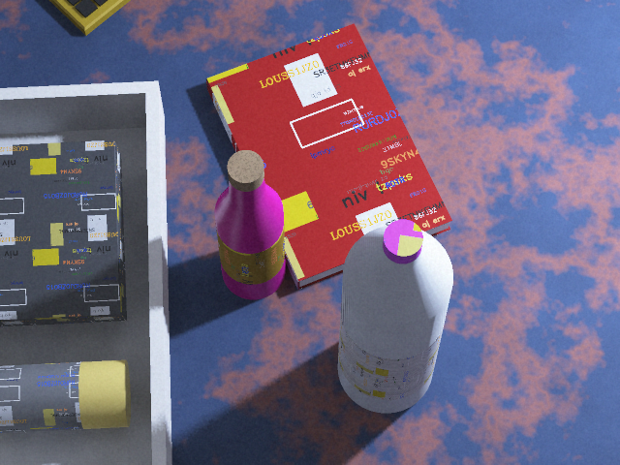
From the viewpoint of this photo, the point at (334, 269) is 5.2 feet away.
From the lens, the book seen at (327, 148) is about 5.3 feet away.
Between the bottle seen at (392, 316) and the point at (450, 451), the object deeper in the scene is the point at (450, 451).
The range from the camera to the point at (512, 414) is 5.0 feet.
